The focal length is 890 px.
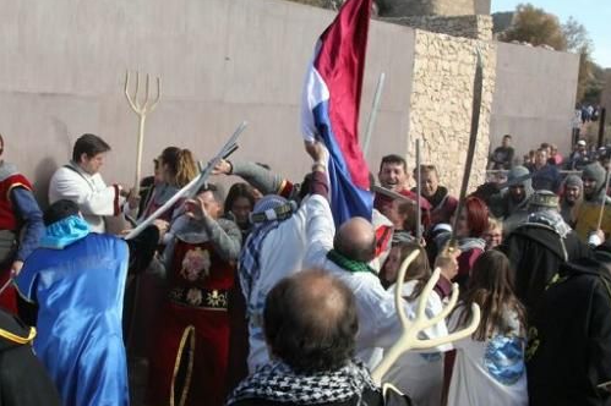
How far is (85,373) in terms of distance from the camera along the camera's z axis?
380 centimetres

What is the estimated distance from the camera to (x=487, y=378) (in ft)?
14.1

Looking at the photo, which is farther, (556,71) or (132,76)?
(556,71)

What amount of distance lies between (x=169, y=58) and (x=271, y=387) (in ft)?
20.1

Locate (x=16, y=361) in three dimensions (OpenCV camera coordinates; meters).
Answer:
(-0.67, 0.37, 2.06)

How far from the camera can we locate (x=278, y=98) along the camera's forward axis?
9.37 m

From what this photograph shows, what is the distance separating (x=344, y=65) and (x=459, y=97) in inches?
388

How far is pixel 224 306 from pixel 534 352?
5.99 feet

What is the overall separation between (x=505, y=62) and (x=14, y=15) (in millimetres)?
12028

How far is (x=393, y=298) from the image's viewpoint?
12.1 ft

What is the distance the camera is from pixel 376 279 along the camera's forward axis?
12.2ft

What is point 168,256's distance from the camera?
5.34 m

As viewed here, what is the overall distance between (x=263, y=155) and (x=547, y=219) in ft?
14.4

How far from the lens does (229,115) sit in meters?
8.68

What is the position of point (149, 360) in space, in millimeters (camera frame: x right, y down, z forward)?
(-931, 940, 5327)

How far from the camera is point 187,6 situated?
794 cm

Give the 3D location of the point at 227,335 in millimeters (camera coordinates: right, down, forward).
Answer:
(-466, 788, 5304)

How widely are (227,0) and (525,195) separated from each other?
139 inches

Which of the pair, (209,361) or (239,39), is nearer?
(209,361)

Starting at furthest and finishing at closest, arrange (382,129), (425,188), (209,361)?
1. (382,129)
2. (425,188)
3. (209,361)

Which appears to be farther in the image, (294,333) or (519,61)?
(519,61)

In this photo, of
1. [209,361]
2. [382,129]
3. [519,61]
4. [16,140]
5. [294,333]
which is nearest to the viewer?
[294,333]

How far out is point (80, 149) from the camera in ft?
19.1
